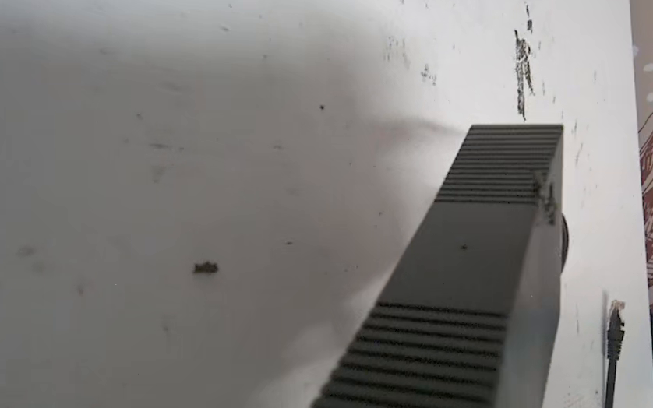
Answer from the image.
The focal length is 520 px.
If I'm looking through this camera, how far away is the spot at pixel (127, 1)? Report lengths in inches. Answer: roughly 5.5 inches
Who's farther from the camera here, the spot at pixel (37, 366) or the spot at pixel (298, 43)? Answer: the spot at pixel (298, 43)
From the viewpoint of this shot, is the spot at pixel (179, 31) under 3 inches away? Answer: nope
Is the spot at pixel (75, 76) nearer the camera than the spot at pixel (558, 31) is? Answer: yep
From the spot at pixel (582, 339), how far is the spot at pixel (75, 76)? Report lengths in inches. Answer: roughly 13.2 inches
